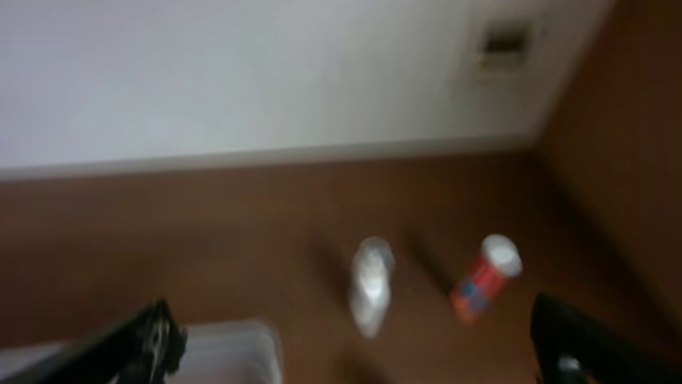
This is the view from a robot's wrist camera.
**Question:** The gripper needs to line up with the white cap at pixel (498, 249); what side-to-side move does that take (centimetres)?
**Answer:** 17.7 centimetres right

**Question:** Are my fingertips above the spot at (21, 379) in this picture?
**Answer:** yes

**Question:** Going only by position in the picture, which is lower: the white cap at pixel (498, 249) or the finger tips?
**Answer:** the finger tips

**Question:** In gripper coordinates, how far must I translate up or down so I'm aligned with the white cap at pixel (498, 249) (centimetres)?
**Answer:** 14.8 centimetres down

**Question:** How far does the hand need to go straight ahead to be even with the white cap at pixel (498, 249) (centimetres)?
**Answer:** around 25.3 centimetres

